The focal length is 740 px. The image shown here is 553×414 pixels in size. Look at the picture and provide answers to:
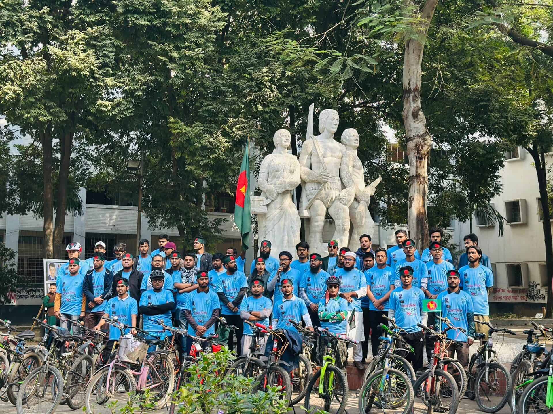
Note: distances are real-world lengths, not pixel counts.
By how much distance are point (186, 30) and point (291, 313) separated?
13.1 metres

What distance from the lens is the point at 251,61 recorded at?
21016 mm

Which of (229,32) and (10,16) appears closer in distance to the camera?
(10,16)

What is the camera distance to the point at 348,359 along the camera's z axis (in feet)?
36.0

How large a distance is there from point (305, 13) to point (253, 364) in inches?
600

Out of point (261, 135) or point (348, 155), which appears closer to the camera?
point (348, 155)

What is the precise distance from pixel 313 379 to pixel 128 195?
1753cm

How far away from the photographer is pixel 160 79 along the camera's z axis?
20266 mm

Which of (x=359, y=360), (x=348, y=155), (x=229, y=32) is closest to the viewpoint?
(x=359, y=360)

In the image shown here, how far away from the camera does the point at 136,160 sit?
22.4 meters

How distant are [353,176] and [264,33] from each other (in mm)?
9218

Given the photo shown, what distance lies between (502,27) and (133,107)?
32.5ft

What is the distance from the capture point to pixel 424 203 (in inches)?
575

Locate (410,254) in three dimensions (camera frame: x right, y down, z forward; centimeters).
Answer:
(198, 71, 1086)

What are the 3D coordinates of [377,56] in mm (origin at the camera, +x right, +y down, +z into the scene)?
(2474, -3678, 18000)

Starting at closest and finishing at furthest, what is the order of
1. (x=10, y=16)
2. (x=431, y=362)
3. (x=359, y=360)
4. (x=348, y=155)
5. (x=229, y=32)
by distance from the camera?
1. (x=431, y=362)
2. (x=359, y=360)
3. (x=348, y=155)
4. (x=10, y=16)
5. (x=229, y=32)

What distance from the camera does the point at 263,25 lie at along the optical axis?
76.0ft

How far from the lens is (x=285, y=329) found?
30.2 feet

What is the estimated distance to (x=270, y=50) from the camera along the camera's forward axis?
21.2 metres

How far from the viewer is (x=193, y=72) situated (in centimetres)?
2033

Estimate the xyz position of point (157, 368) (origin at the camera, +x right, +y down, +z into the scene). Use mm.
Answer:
(-1463, 1985, 9023)

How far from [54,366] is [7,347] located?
0.81 metres

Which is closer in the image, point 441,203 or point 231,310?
point 231,310
